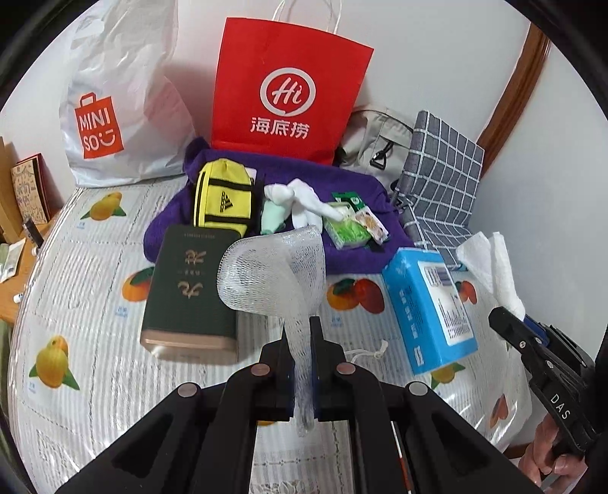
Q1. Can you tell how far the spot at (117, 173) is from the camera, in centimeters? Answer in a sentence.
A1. The spot at (117, 173) is at a depth of 26.4 centimeters.

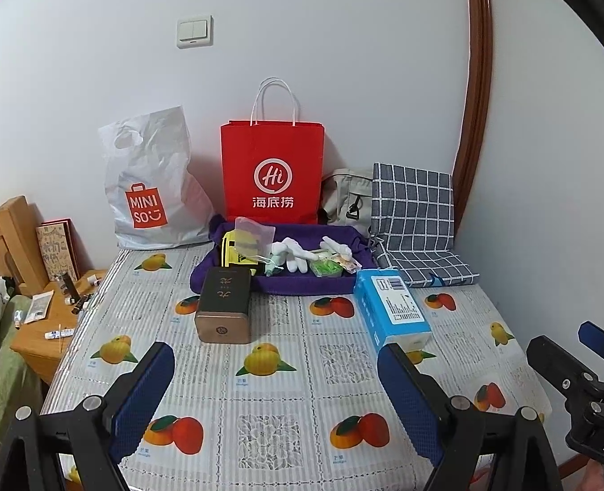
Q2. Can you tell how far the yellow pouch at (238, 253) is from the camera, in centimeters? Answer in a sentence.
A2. The yellow pouch at (238, 253) is at a depth of 53.4 centimeters.

